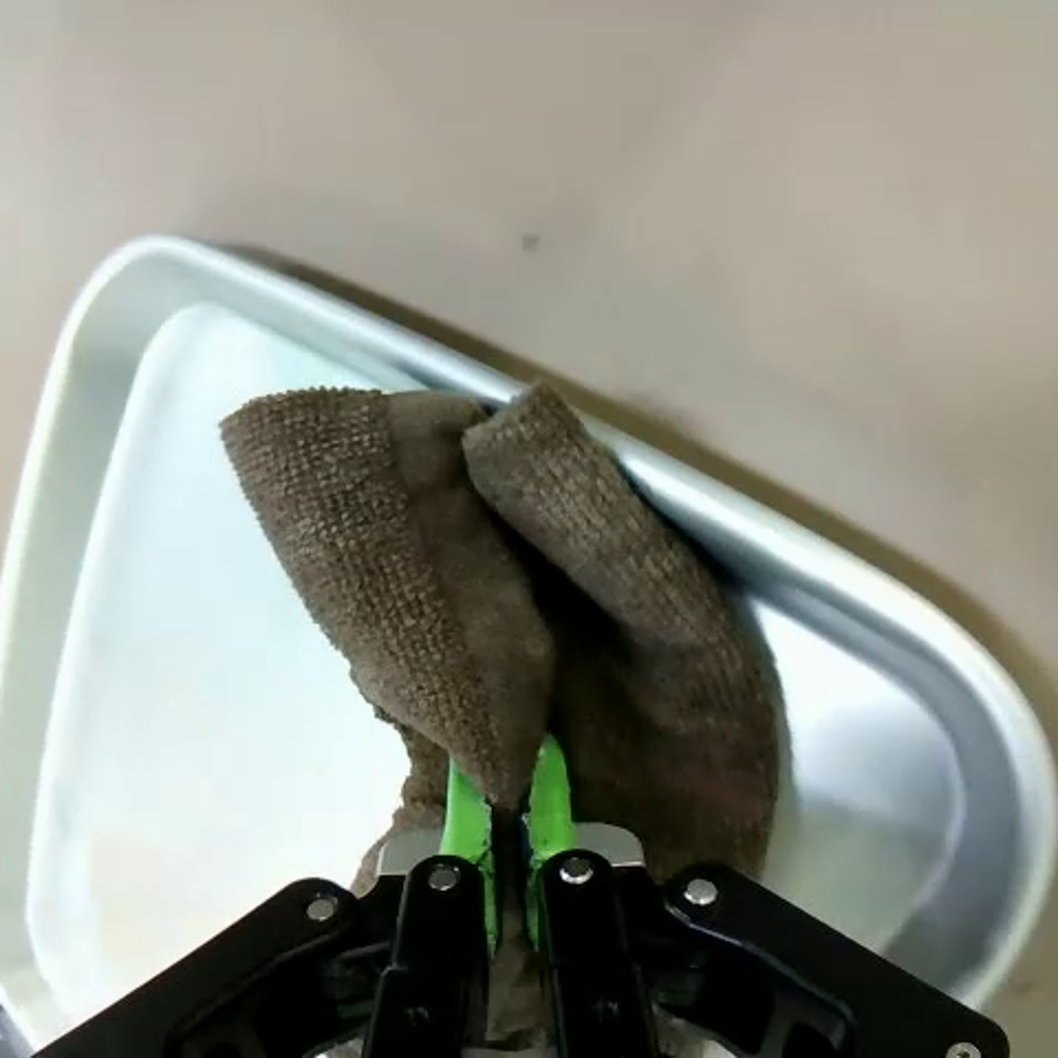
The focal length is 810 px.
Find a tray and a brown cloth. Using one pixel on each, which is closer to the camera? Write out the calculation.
Tray: at (157, 781), depth ≈ 25.3 cm
Brown cloth: at (505, 596), depth ≈ 12.6 cm
Comparison: 12.6 < 25.3
Closer to the camera: brown cloth
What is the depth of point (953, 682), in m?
0.114
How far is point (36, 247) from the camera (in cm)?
30.3
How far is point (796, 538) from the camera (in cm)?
12.1
